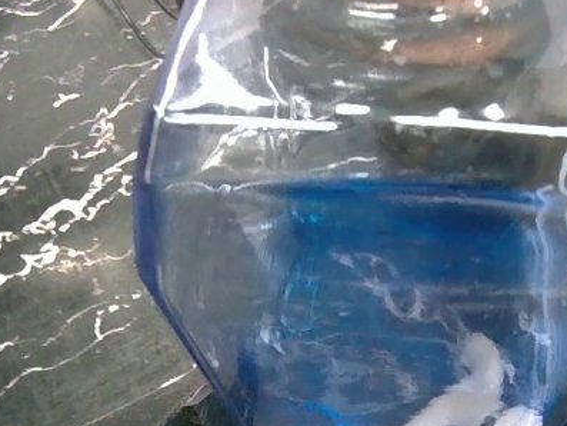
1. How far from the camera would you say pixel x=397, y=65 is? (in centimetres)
Around 6.6 cm.
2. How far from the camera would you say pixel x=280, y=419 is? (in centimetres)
Around 8.8 cm.
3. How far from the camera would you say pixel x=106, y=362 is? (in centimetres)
Around 34.8 cm.
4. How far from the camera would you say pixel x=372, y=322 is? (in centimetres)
Around 6.7 cm.
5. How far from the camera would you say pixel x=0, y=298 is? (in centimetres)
Around 37.7 cm.
